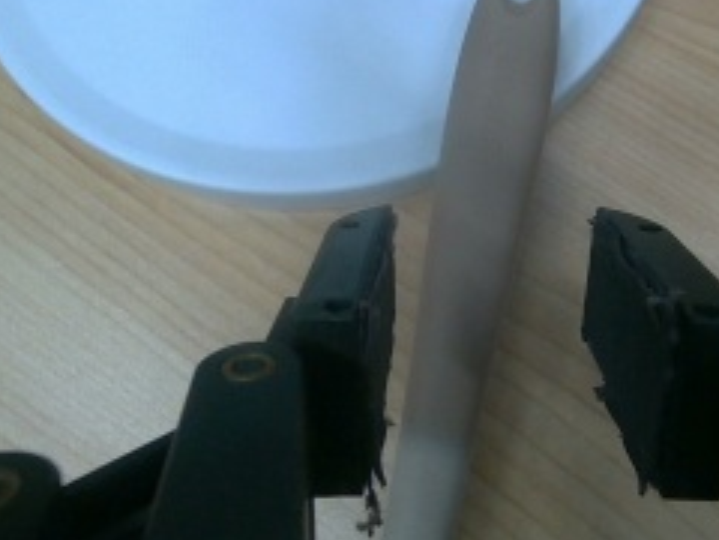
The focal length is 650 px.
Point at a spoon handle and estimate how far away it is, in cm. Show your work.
Location: (474, 190)
Edge pixels: (426, 263), (509, 279)
Size in pixels = √((509 − 426)² + (279 − 263)²) = 85 px
Real size ≈ 1.9 cm
Distance = focal length × real size ÷ size in pixels = 650 × 1.9 ÷ 85 = 14.5 cm
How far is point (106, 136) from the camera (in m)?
0.168
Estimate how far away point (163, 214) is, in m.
0.176
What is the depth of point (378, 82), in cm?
17.2
